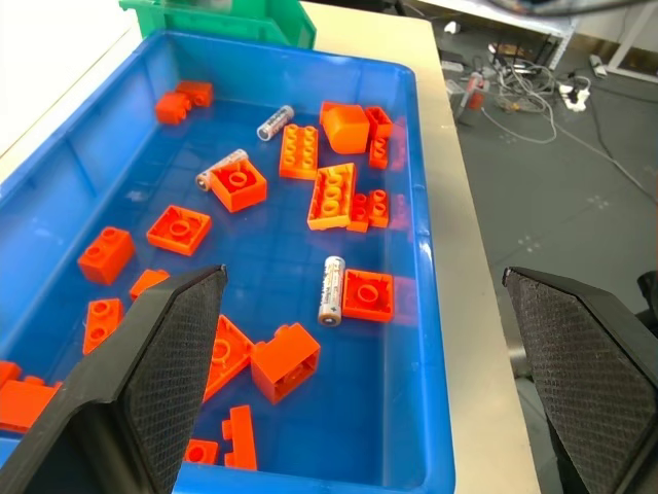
How far do you reckon the point at column 244, row 308 is from the point at column 211, row 348?
A. 79 mm B. 144 mm
B
Say the depth of the point at column 244, row 308.
A. 393 mm B. 234 mm C. 660 mm
B
Along the viewing direction, how far away is the point at column 218, row 217?
A. 285 mm B. 177 mm
A
The point at column 276, row 210 is less than 230 mm from camera, true?
A. No B. Yes
A
